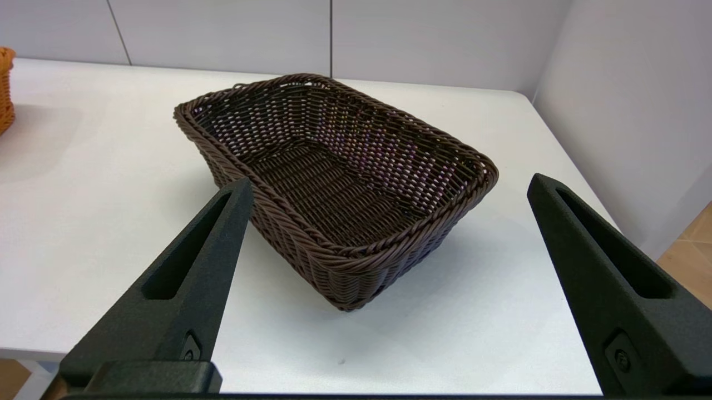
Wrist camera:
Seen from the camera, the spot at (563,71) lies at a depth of 602 millimetres.
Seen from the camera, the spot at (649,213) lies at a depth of 417 millimetres.
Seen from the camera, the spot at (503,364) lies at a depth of 256 millimetres.
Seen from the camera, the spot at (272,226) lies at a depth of 288 millimetres.
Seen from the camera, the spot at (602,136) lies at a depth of 502 millimetres.
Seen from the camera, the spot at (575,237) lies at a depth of 96 millimetres.
